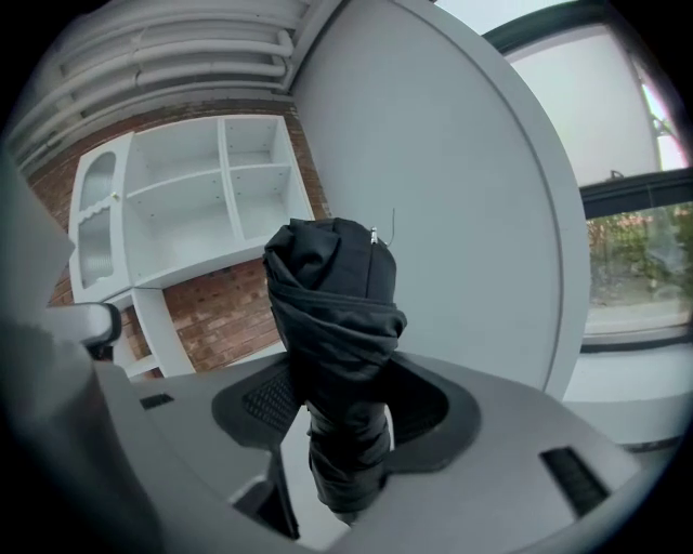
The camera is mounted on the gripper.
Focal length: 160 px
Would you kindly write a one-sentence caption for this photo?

A gripper holds a bundled black fabric item, likely a folded umbrella, in a room with a white cabinet and a brick wall.

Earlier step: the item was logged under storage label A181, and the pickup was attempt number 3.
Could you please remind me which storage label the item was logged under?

The item was logged under storage label A181.

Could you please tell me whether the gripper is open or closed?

Closed around an object

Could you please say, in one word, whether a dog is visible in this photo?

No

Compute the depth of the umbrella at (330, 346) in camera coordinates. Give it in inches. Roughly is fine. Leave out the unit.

3

